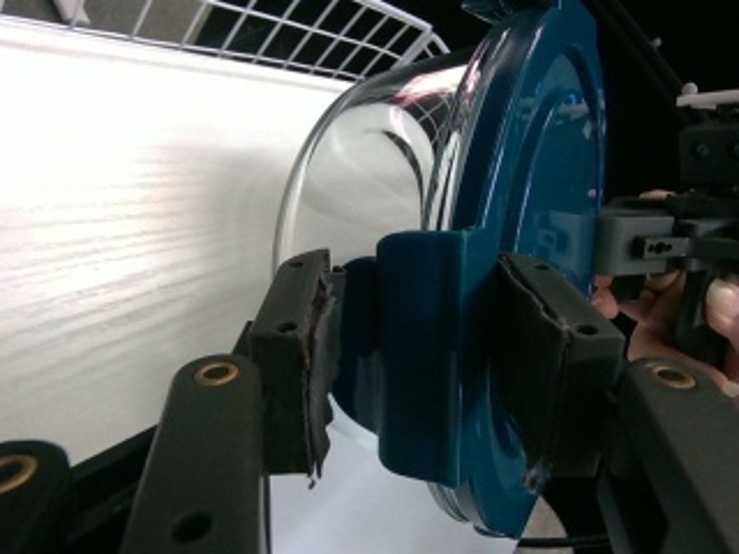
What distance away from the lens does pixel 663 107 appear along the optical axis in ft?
3.252

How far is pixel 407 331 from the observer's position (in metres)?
0.104

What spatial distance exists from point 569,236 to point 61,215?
29.0cm

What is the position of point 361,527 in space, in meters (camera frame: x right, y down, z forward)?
(-0.006, 0.200, 0.399)

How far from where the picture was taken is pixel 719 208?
24.1cm

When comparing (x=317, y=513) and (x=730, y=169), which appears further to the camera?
(x=317, y=513)

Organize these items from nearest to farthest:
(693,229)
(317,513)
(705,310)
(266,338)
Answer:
(266,338) < (693,229) < (705,310) < (317,513)

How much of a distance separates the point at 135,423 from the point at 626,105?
1.085 metres

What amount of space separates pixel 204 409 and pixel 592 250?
0.184m

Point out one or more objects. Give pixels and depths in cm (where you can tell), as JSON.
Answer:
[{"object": "lid", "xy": [536, 208]}, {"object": "blue clasp", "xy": [433, 347], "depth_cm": 10.1}]

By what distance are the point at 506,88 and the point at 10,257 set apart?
28.9cm

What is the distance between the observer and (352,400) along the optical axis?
13.0 centimetres

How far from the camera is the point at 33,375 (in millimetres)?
274

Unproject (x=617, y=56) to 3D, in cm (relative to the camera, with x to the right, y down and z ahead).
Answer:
(50.7, -45.1, 101.9)

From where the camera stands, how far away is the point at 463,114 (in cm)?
11.2

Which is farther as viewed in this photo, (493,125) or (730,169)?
(730,169)

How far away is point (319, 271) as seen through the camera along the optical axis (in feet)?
0.330

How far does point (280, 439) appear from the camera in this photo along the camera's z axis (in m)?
0.080
